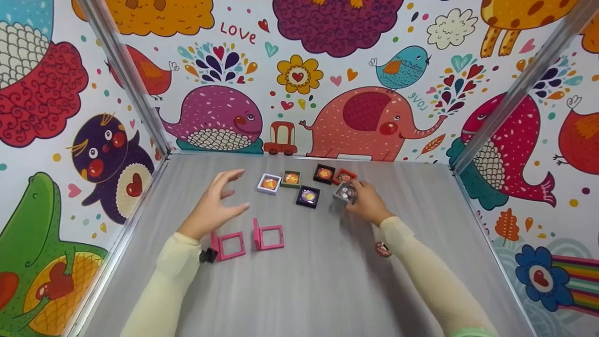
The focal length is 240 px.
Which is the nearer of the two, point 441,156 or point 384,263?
point 384,263

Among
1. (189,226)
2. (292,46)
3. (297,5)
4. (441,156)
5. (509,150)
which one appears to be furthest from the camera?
(441,156)

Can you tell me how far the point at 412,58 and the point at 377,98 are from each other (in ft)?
0.495

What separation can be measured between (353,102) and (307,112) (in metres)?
0.161

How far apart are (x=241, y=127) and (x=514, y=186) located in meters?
0.925

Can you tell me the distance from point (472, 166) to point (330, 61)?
70.5cm

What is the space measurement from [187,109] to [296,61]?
42.8 centimetres

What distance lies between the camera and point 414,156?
992 mm

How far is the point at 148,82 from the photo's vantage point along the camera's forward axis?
796mm

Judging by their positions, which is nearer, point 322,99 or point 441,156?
point 322,99

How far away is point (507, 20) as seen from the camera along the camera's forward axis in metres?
0.622

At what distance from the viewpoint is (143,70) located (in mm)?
765

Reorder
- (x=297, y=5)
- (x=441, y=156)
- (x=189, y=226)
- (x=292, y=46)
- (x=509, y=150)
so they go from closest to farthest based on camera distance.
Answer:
(x=189, y=226), (x=297, y=5), (x=292, y=46), (x=509, y=150), (x=441, y=156)

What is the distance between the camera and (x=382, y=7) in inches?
24.09

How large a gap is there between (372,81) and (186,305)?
0.816 meters

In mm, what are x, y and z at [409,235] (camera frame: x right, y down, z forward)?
(258, 168, 574)

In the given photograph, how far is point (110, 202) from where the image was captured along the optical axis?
2.439 ft

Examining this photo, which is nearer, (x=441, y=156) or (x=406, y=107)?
(x=406, y=107)

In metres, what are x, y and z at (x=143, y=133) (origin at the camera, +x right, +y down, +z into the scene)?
(-0.567, -0.110, 0.886)

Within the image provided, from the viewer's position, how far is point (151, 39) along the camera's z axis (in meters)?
0.694

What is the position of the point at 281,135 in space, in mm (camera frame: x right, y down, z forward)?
(-71, -110, 942)

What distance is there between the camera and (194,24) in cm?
66.1

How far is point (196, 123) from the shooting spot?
909 millimetres
